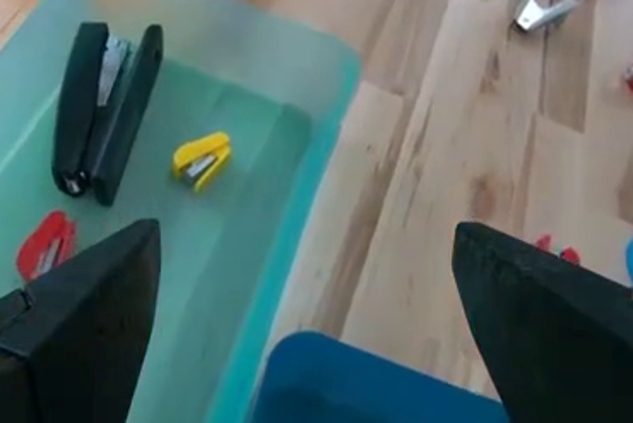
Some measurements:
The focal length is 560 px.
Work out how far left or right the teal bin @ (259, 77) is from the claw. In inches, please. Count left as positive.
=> +0.5
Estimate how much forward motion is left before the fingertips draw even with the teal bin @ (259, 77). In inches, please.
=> 11.6
